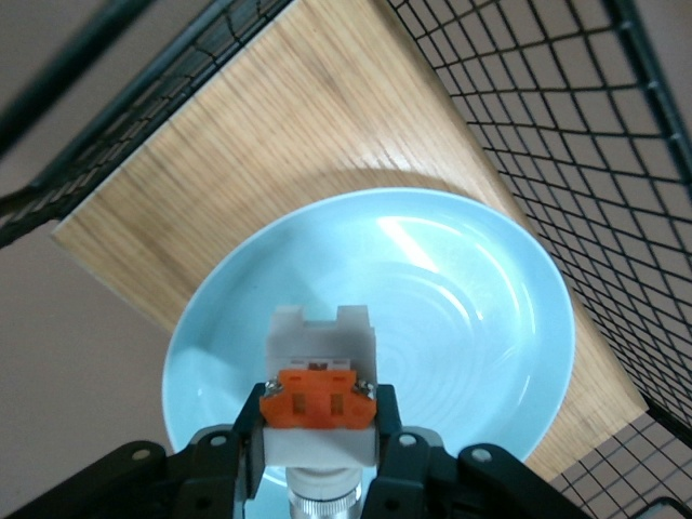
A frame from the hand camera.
1. Which lies at a shorter distance from the camera: the spot at pixel column 393, row 471 or the pale blue plate at pixel column 466, row 323? Answer in JSON.
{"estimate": "spot at pixel column 393, row 471"}
